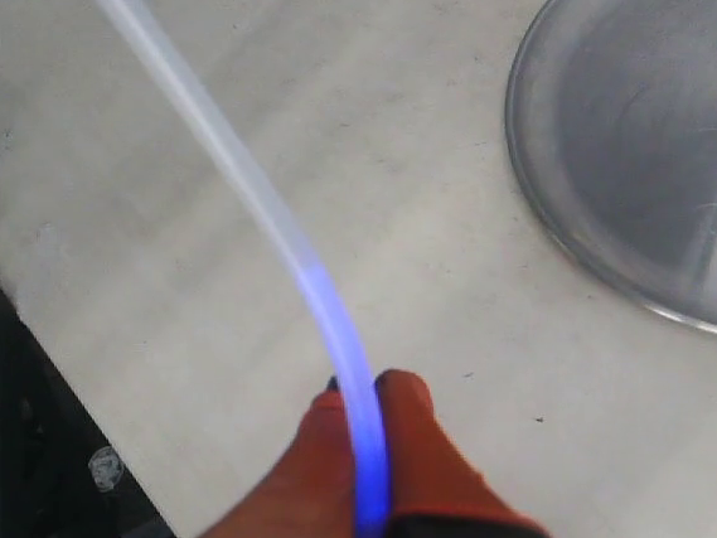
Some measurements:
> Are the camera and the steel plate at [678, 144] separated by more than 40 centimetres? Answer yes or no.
no
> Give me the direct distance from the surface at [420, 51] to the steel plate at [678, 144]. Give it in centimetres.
16.4 centimetres
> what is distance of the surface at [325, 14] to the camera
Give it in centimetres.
42.8 centimetres
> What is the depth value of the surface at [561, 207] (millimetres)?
329 millimetres
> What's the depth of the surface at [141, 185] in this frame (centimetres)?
42.4 centimetres
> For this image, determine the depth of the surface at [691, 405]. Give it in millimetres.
282 millimetres
